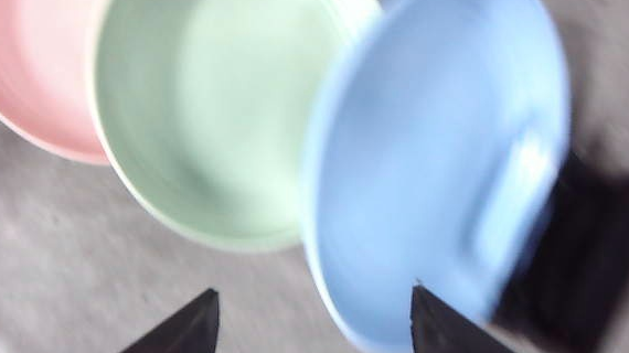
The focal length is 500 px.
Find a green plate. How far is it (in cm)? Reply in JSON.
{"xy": [226, 27], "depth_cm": 29.8}
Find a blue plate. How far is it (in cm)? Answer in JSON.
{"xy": [437, 145], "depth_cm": 27.7}
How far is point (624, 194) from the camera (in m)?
0.294
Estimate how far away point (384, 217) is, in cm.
26.1
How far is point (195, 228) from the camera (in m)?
0.297
